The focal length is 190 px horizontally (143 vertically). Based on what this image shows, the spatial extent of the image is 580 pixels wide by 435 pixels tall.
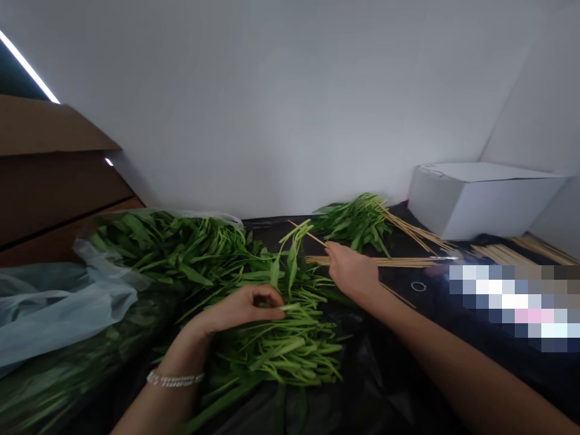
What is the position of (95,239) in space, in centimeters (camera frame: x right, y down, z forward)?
(-36.9, 5.7, 39.3)

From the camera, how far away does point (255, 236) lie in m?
0.650

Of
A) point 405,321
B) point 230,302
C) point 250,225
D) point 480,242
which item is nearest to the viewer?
point 405,321

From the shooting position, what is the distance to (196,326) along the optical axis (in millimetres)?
257

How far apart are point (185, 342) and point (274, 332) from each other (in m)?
0.122

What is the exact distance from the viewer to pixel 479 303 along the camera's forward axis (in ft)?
1.019

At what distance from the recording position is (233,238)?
563 millimetres

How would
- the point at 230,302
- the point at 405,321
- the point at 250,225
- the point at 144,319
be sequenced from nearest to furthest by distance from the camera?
the point at 405,321
the point at 230,302
the point at 144,319
the point at 250,225

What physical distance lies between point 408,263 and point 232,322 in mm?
384

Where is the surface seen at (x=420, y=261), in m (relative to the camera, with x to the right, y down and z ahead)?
(0.304, 0.137, 0.410)

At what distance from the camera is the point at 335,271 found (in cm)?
29.6

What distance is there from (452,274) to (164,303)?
0.566 meters

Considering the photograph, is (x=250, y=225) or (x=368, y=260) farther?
(x=250, y=225)

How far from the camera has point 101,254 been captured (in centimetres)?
35.6

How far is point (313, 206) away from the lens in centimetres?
71.2

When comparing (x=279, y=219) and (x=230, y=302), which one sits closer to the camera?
(x=230, y=302)

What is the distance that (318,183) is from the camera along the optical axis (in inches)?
29.39

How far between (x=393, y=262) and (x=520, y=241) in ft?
1.058

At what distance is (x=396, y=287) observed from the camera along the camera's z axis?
35.4cm

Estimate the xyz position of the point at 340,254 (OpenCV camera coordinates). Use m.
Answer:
(0.082, 0.079, 0.293)

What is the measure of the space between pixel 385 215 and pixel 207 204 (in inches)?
26.73

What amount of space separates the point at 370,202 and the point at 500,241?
33.3 centimetres

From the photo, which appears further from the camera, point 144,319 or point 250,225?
point 250,225
